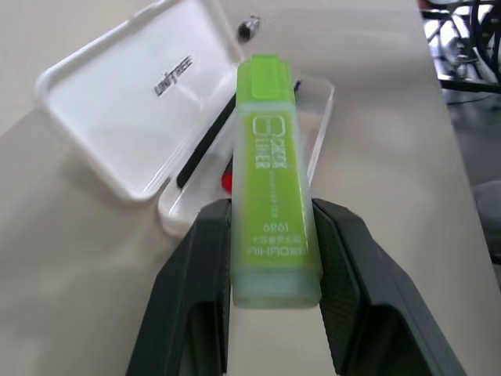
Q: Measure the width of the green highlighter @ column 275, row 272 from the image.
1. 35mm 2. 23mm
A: 2
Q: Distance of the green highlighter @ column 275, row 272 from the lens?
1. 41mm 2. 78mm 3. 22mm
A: 2
